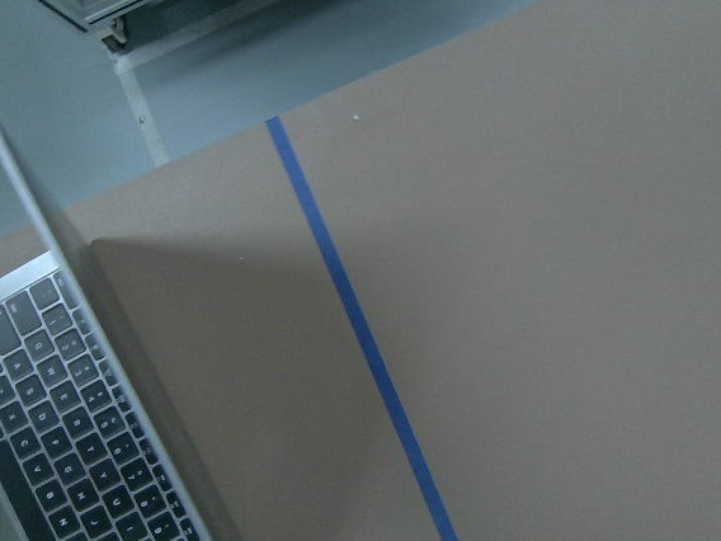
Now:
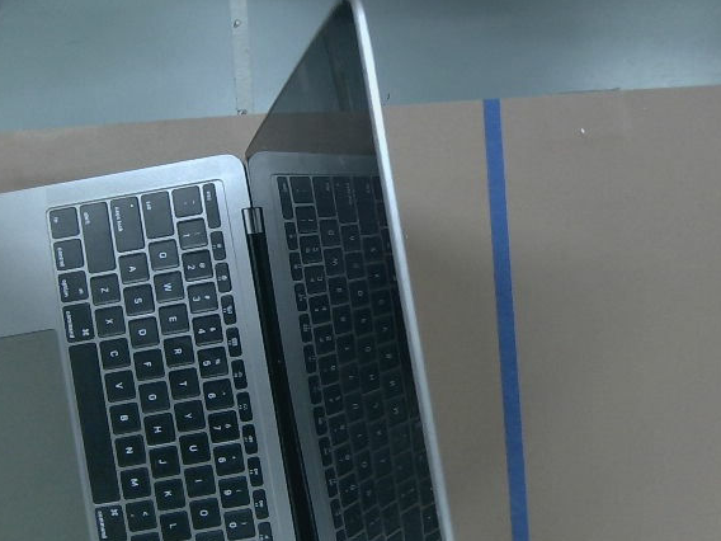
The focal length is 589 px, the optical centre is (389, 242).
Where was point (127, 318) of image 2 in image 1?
[26, 409]
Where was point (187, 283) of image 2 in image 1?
[66, 362]
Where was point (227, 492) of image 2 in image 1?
[158, 530]
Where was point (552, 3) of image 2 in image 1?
[418, 0]
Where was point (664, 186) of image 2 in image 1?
[441, 138]
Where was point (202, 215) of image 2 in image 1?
[60, 300]
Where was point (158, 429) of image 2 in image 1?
[81, 496]
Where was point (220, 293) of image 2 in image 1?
[96, 361]
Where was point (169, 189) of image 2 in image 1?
[26, 288]
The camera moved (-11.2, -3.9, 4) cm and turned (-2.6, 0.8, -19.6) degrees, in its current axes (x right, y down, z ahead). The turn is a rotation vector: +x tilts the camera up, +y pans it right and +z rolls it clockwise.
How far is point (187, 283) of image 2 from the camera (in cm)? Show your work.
In image 1: (66, 362)
Lens distortion: small
Without the rotation = (66, 362) rotated by (2.6, -0.8, 19.6) degrees = (39, 219)
Parallax in x = 39 - 187 = -148 px
Pixels from centre = 39 - 389 = -350 px
Depth = (focal length * move right - pixels from centre * move ahead) / parallax = (589 * (-11.2) - (-350) * 4) / (-148) = (-6596.8 - (-1400)) / (-148) = -5196.8 / (-148) = 35.1 cm
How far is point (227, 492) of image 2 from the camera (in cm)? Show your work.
In image 1: (158, 530)
Lens distortion: small
Without the rotation = (158, 530) rotated by (2.6, -0.8, 19.6) degrees = (75, 406)
Parallax in x = 75 - 227 = -152 px
Pixels from centre = 75 - 389 = -314 px
Depth = (focal length * move right - pixels from centre * move ahead) / parallax = (589 * (-11.2) - (-314) * 4) / (-152) = (-6596.8 - (-1256)) / (-152) = -5340.8 / (-152) = 35.1 cm
